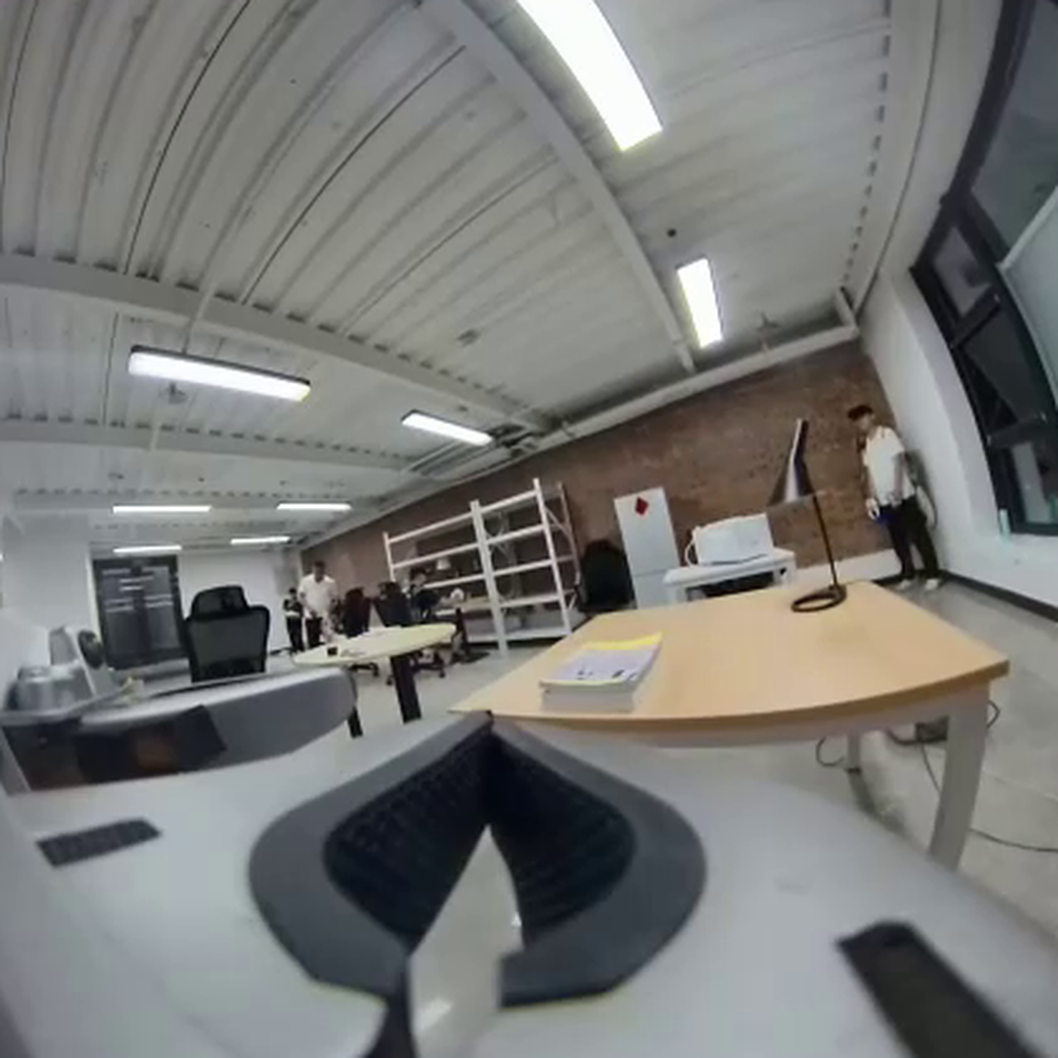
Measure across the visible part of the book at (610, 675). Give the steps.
Real size ≈ 20.8 cm
Edges: (542, 686), (652, 669)
Apparent size = √((652 − 542)² + (686 − 669)²) = 111 px
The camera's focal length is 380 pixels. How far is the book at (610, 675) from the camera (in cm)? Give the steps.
Distance from the camera = focal length × real size / apparent size = 380 × 20.8 / 111 = 71.2 cm
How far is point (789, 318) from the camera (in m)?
3.017
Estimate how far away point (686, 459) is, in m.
4.013
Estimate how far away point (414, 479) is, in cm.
574.0
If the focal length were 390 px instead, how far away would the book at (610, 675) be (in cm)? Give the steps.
Distance from the camera = focal length × real size / apparent size = 390 × 20.8 / 111 = 73.1 cm
